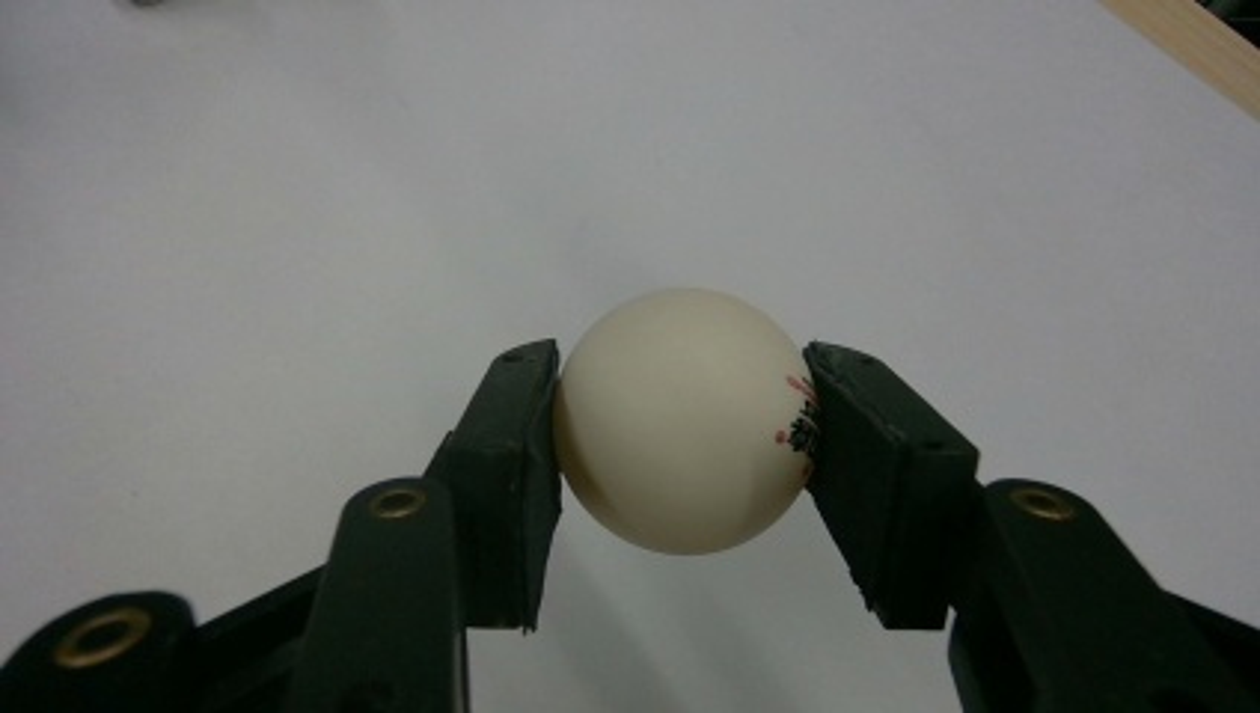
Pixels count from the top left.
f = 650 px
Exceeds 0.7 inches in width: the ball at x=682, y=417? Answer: Yes
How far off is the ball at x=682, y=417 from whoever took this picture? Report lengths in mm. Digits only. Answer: 82
